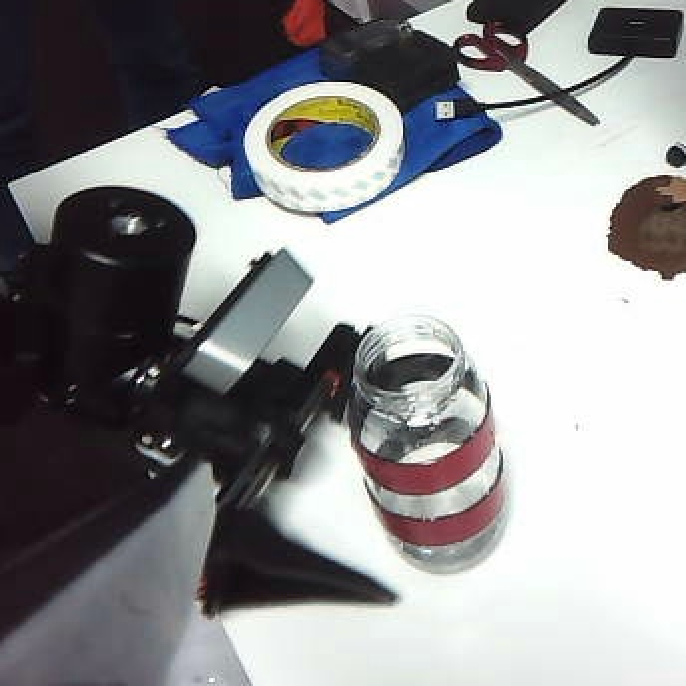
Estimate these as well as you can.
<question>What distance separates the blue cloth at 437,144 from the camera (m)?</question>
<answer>Looks like 0.69m.</answer>
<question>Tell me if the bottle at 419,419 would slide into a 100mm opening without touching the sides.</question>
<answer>yes</answer>
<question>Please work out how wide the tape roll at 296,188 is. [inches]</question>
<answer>roughly 5in</answer>
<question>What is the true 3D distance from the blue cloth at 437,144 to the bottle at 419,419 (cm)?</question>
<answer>roughly 35cm</answer>
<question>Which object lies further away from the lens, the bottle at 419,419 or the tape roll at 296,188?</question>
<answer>The tape roll.</answer>
